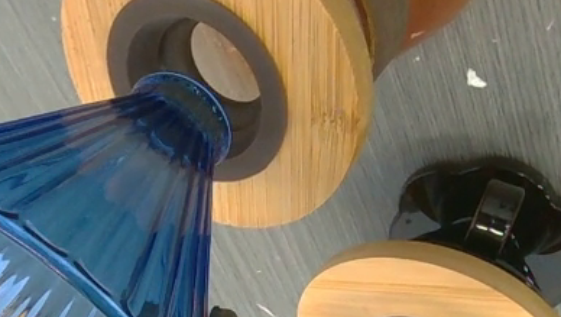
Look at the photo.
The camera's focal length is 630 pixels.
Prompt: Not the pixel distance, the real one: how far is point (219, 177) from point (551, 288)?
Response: 20.3 cm.

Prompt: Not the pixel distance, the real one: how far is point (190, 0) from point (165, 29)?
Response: 1.8 cm.

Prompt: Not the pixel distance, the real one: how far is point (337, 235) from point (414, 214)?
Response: 6.3 cm.

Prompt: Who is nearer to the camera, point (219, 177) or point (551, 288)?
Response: Point (219, 177).

